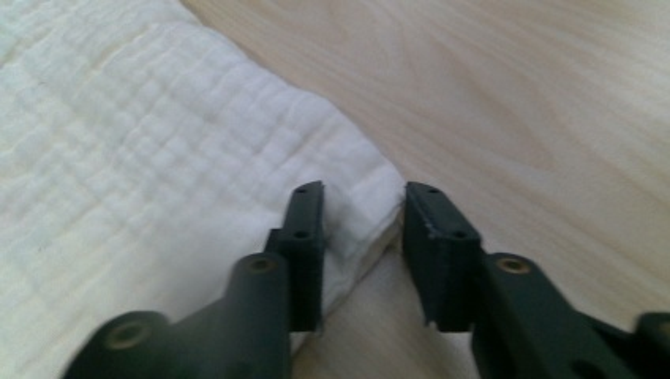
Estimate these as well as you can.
The camera sees the spot at pixel [229, 142] at a depth of 11 centimetres.
Measured from the camera, the farther of the spot at pixel [380, 330] and the spot at pixel [465, 101] is the spot at pixel [465, 101].
Out of the spot at pixel [479, 171] and the spot at pixel [76, 27], the one further from the camera is the spot at pixel [76, 27].
In terms of distance to the camera, between the spot at pixel [384, 27] and the spot at pixel [204, 269] the larger belongs to the spot at pixel [384, 27].
Between the spot at pixel [465, 101] and the spot at pixel [229, 142], the distance is 9 centimetres.
